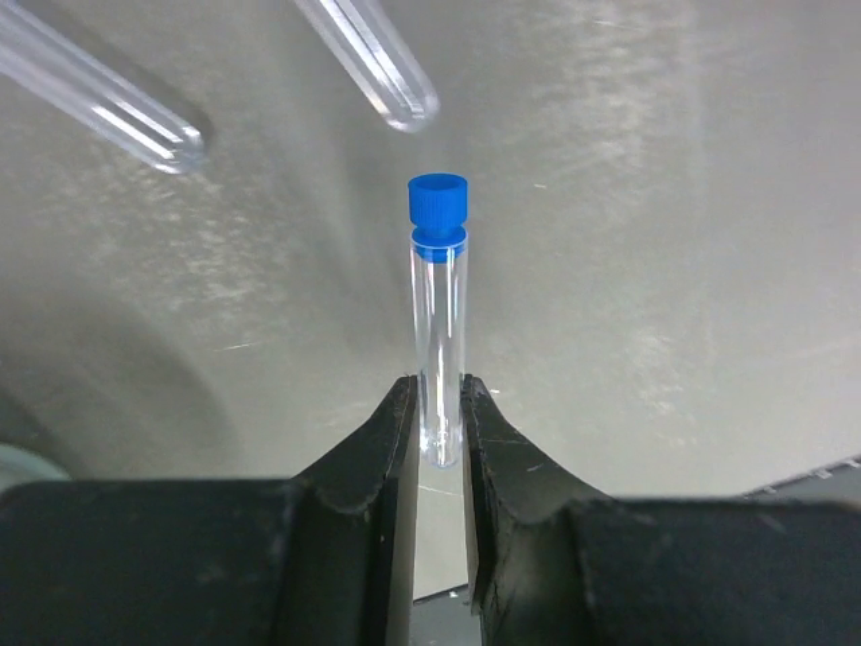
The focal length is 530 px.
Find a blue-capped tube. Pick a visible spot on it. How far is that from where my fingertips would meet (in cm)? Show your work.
Where the fingertips would meet: pixel (440, 391), depth ~ 14.9 cm
Blue-capped tube: pixel (437, 195), depth ~ 10.4 cm
Ahead = object depth - fingertip depth = 10.4 - 14.9 = -4.5 cm
Right of the fingertips ~ -0.1 cm
Down from the fingertips ~ -4.4 cm
Total distance = sqrt(ahead**2 + right**2 + down**2) = sqrt((-4.5)**2 + (-0.1)**2 + (-4.4)**2) = 6.3 cm
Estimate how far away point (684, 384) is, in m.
0.19
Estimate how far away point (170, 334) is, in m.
0.15
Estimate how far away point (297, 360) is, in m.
0.17
